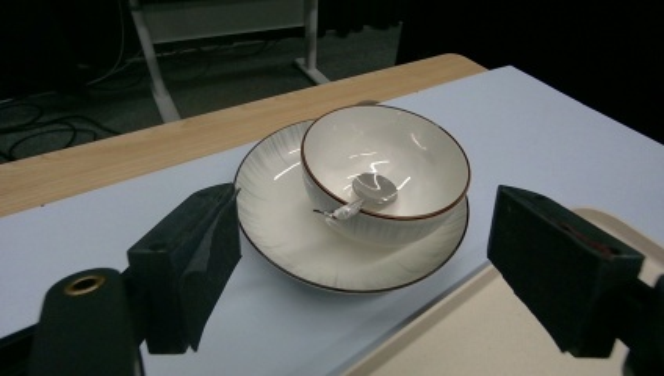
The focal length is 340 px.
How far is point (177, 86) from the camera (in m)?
1.625
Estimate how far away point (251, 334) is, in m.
0.211
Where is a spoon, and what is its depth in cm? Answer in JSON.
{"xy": [375, 188], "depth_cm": 25.8}
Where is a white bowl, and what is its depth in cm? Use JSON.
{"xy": [365, 138], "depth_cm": 26.7}
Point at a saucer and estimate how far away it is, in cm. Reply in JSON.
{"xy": [340, 263], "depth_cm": 23.8}
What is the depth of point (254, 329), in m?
0.214
